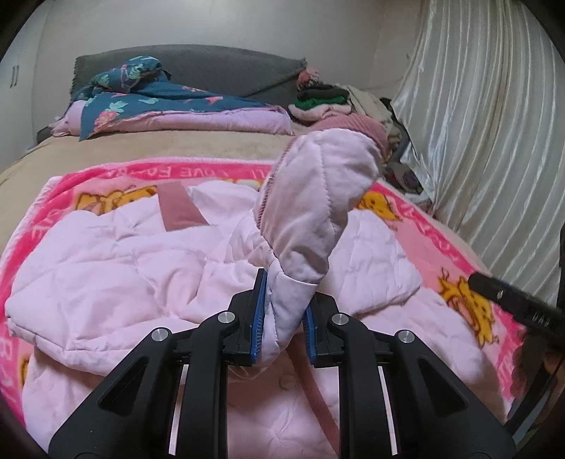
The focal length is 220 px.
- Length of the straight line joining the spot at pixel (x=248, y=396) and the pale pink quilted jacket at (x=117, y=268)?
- 6.3 inches.
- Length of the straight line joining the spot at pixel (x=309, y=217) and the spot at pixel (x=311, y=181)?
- 0.6 inches.
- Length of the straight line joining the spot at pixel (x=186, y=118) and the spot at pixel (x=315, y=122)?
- 39.4 inches.
